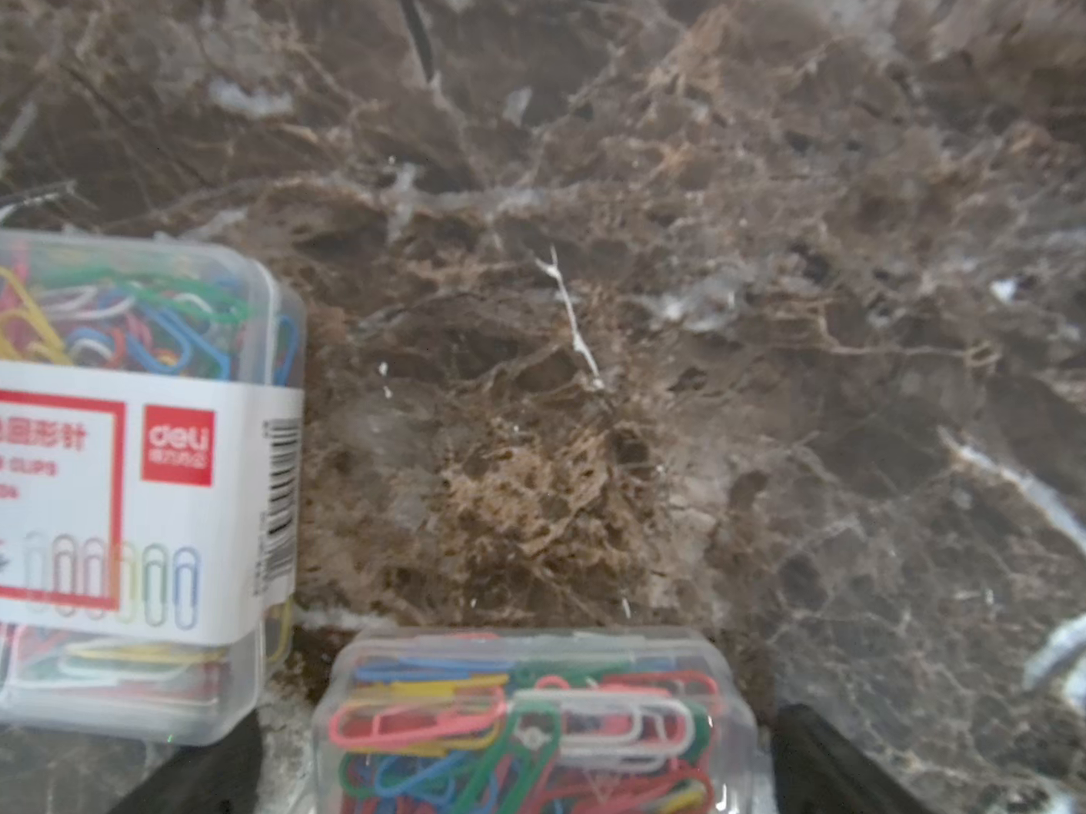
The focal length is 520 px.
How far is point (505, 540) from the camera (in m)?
0.099
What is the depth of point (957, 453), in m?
0.097
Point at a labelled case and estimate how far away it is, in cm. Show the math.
Pixel: (80, 308)
Edge pixels: (81, 729), (105, 237)
Size in the image = √((105 - 81)² + (729 - 237)²) = 493 px
True size ≈ 7.1 cm
Distance = focal length × true size / size in the image = 520 × 7.1 / 493 = 7.5 cm
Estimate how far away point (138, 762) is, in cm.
10.3
